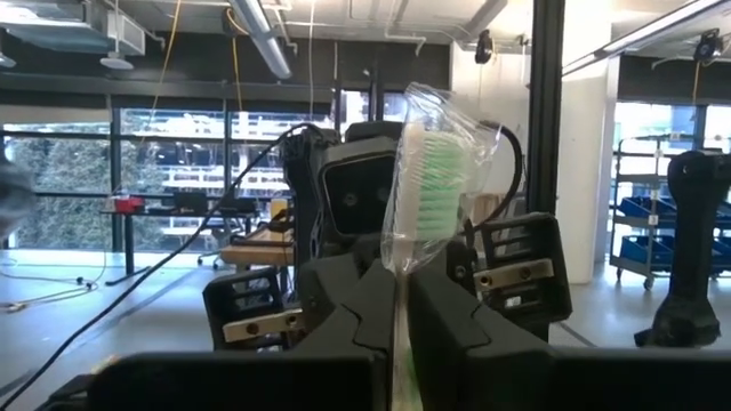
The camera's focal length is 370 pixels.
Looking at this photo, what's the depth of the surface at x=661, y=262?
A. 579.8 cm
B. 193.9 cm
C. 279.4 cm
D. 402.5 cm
D
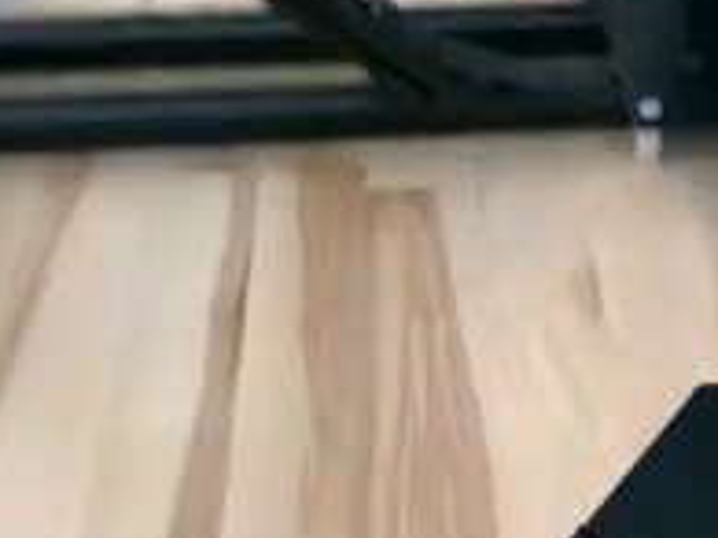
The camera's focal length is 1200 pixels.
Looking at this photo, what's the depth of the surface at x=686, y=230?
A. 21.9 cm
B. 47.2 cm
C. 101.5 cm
B
